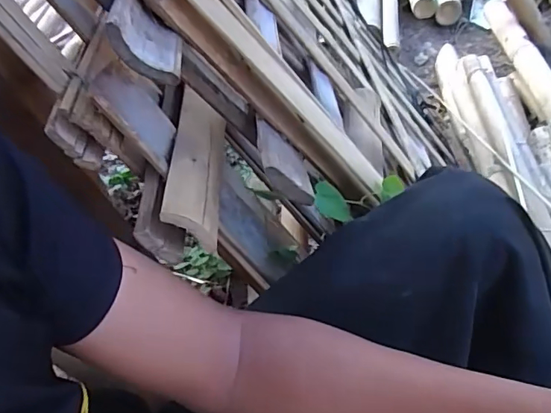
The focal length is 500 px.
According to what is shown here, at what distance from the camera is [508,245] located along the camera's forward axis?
327mm

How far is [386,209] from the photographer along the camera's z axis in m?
0.37

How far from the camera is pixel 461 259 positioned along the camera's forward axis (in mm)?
325

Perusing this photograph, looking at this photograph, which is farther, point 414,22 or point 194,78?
point 414,22

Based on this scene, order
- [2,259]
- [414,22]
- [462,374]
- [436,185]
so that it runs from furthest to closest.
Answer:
[414,22], [436,185], [462,374], [2,259]

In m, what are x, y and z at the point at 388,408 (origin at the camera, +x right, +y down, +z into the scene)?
(0.065, 0.116, 0.281)

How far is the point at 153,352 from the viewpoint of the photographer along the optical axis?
30.3 cm

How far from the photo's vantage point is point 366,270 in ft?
1.15

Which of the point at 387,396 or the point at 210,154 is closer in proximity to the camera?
the point at 387,396

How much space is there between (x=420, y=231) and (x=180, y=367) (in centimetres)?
18.5

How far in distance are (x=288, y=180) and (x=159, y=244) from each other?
0.10 metres

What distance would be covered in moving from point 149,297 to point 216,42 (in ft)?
0.61

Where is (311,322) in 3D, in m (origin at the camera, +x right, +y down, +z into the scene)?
(0.025, 0.080, 0.341)

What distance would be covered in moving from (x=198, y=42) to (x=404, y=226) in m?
0.20

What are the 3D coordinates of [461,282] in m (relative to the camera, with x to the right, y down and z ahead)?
(0.122, 0.050, 0.319)

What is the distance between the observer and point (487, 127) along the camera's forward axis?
3.607ft

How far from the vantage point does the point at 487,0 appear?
5.412 ft

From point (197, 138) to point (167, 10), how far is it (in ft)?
0.34

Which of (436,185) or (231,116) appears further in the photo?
(231,116)

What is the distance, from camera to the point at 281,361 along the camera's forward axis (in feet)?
1.04

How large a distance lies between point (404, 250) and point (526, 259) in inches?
3.22

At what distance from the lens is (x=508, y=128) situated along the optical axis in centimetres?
104.3

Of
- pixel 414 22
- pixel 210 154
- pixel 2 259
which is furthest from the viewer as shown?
pixel 414 22
